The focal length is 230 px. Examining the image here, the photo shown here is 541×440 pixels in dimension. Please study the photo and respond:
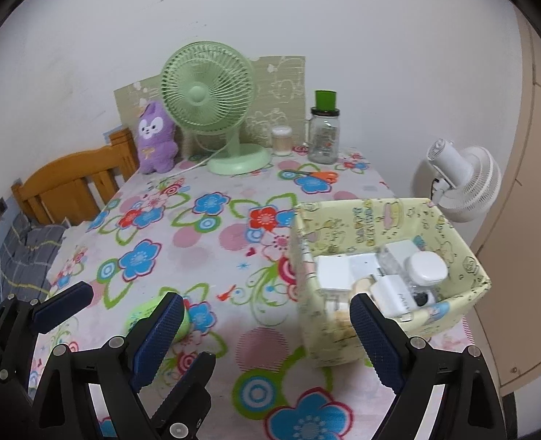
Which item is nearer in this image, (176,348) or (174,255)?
(176,348)

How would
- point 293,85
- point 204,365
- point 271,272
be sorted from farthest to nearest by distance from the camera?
point 293,85 → point 271,272 → point 204,365

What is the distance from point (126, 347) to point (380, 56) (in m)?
0.78

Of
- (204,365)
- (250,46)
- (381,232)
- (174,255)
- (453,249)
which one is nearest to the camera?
(204,365)

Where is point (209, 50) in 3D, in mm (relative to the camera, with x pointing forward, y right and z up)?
(325, -111, 324)

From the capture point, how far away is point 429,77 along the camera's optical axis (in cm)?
48.8

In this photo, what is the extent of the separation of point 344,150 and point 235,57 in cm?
42.0

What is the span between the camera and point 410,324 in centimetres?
13.0

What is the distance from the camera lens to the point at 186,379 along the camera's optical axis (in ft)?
0.23

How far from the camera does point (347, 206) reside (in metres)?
0.25

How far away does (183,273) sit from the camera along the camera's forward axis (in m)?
0.30

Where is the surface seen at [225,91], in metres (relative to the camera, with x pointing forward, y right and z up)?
(0.373, -0.084, 0.247)

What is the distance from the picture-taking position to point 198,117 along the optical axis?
1.358 ft

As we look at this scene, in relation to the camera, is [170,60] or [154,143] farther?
[154,143]

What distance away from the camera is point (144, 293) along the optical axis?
0.27 m

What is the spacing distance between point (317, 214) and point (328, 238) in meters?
0.04

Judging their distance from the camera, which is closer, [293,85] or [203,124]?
[203,124]

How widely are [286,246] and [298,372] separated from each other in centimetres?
18.6

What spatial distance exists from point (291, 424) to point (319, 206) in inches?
9.11

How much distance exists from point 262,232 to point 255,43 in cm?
51.8

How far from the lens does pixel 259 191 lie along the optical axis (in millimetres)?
463

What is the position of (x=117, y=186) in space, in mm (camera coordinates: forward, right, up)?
(710, -584, 137)

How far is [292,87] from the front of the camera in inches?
22.05
